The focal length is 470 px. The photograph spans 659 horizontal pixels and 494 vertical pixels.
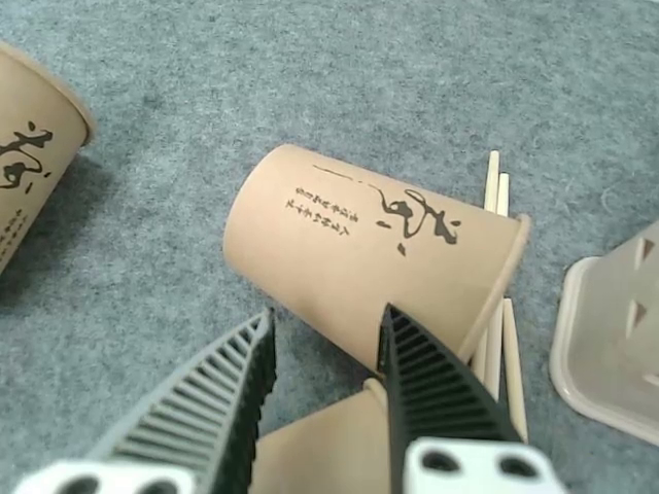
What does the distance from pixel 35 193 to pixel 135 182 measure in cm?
4.5

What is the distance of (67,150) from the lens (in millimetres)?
188

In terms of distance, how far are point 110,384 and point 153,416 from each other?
0.348ft

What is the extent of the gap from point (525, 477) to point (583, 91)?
241mm

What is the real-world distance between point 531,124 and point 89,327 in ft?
0.755

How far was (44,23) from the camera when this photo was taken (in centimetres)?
24.9

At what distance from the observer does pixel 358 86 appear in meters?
0.246

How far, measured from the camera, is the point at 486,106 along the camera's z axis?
0.806ft

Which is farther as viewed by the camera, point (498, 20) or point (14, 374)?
point (498, 20)

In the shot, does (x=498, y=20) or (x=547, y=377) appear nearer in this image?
(x=547, y=377)

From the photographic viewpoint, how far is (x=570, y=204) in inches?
8.83

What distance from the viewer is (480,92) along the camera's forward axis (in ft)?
0.817

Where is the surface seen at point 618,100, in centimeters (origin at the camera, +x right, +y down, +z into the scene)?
(15.9, -7.8, 25.0)

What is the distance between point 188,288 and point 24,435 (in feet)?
0.260

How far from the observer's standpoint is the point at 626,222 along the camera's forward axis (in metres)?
0.221

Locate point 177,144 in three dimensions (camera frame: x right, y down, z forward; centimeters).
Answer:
(-7.0, -4.9, 22.6)

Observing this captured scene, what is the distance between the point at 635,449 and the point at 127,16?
1.037ft

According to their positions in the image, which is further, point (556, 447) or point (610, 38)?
point (610, 38)

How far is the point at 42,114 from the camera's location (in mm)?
172

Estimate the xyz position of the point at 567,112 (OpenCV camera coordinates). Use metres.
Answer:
(0.129, -0.070, 0.246)

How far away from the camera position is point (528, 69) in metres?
0.256
